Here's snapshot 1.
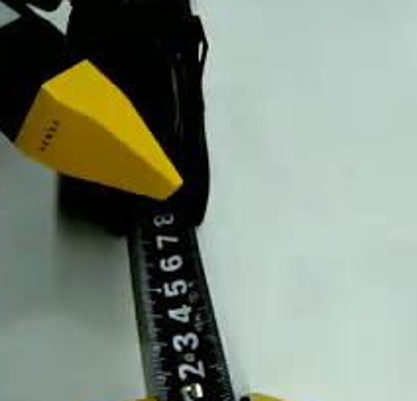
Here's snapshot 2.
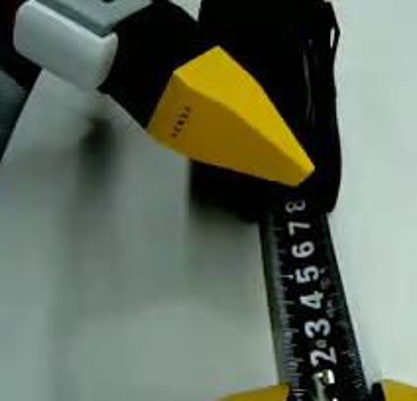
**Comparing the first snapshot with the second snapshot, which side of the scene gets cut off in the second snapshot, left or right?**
right

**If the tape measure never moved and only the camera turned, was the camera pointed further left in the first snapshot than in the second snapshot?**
no

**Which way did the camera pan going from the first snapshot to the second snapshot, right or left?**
left

